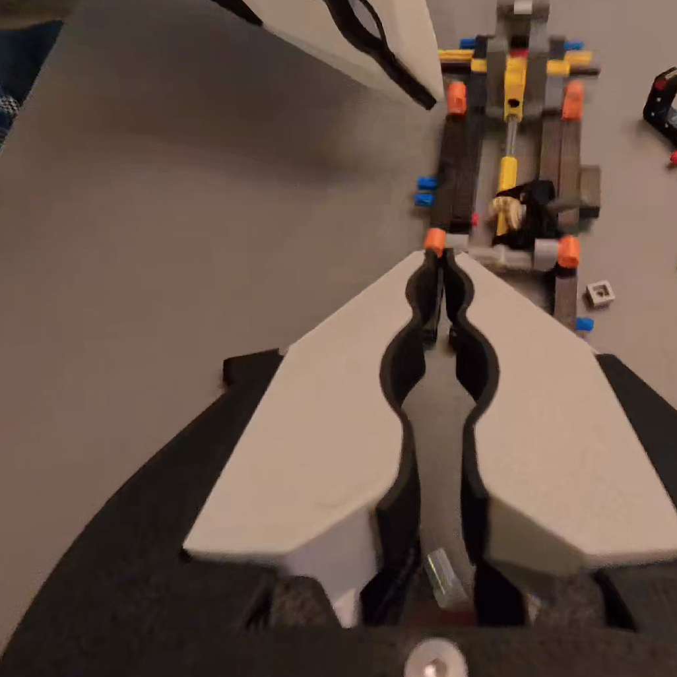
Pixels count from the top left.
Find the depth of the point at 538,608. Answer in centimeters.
7.3
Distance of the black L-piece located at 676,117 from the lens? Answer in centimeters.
19.1
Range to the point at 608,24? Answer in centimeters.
22.9
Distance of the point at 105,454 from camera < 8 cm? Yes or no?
no
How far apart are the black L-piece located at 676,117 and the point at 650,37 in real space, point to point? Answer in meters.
0.061
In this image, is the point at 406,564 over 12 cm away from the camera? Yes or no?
yes
